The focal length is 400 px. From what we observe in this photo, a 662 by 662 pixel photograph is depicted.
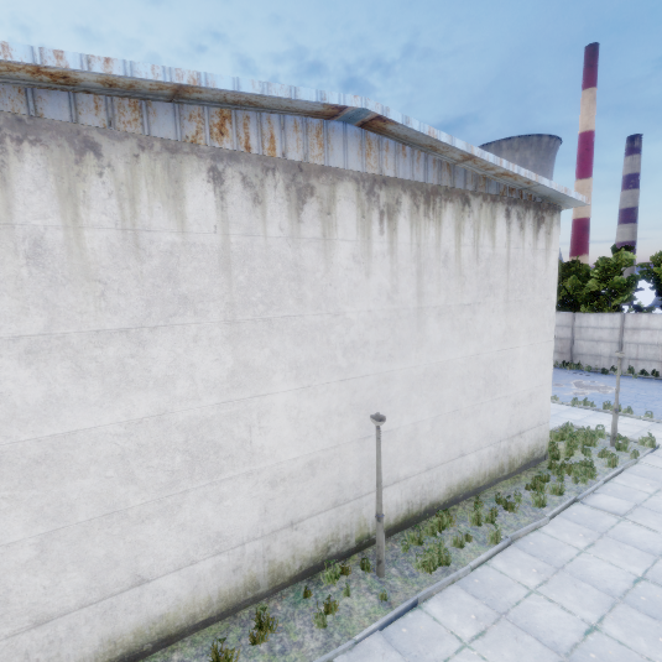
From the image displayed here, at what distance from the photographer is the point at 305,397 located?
7472 millimetres

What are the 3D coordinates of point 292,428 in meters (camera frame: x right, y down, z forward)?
(-0.74, 1.86, 7.34)

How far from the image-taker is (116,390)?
18.1ft

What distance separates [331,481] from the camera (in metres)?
7.95

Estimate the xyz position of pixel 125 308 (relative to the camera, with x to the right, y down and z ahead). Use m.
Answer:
(-2.97, -0.31, 5.56)

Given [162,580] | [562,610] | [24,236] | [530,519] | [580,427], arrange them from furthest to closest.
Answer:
[580,427] → [530,519] → [562,610] → [162,580] → [24,236]

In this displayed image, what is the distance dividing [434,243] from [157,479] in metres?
7.49

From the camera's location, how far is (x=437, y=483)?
393 inches

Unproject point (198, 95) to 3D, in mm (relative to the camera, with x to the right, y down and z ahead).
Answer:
(-1901, -3325, 5763)

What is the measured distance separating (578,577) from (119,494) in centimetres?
863

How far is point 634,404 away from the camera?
19.3 meters

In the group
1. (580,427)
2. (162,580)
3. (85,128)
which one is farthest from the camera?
(580,427)

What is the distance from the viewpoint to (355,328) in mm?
8118

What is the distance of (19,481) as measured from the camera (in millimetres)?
4862

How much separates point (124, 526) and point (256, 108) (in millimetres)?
6824

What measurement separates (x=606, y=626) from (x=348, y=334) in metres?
6.63

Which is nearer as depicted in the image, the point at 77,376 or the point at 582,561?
the point at 77,376

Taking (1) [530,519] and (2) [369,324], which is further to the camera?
(1) [530,519]

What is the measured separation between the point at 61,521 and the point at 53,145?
5027 mm

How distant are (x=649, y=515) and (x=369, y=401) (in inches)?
302

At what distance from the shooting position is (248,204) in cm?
662

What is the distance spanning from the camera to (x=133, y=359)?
5643mm

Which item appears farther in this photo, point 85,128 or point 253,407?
point 253,407
